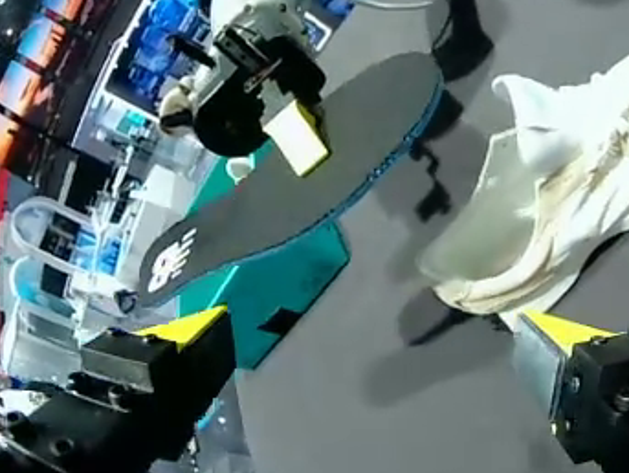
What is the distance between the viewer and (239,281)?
0.523 metres

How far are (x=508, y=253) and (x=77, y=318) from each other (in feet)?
19.202

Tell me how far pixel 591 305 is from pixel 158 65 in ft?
19.526

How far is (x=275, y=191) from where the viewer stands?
0.738ft

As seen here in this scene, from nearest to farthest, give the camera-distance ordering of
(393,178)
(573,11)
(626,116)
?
(626,116) → (573,11) → (393,178)

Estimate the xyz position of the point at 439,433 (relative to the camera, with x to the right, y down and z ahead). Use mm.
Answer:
(113, 203, 341)

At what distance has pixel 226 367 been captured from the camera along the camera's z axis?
0.105m

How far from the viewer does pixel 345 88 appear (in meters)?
0.225

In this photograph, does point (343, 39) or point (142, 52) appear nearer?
point (343, 39)

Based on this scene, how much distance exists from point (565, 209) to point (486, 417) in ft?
0.673

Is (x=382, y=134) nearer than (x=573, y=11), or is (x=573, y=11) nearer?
(x=382, y=134)

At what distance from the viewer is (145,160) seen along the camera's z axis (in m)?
5.170

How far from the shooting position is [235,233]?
0.228 m

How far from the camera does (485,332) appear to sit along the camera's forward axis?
0.340m

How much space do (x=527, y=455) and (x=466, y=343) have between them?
130mm

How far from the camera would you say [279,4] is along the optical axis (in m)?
0.325

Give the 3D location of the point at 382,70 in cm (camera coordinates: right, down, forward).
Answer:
(3.8, -9.6, 20.9)

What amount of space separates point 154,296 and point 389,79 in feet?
0.656

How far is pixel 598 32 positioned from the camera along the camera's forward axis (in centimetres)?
29.7

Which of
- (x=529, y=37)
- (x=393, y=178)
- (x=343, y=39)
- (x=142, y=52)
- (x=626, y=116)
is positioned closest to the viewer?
(x=626, y=116)

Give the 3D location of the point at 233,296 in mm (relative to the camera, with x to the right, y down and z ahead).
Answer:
(-115, 85, 538)

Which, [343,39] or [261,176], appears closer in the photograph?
[261,176]

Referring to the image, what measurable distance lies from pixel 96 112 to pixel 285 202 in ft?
20.229
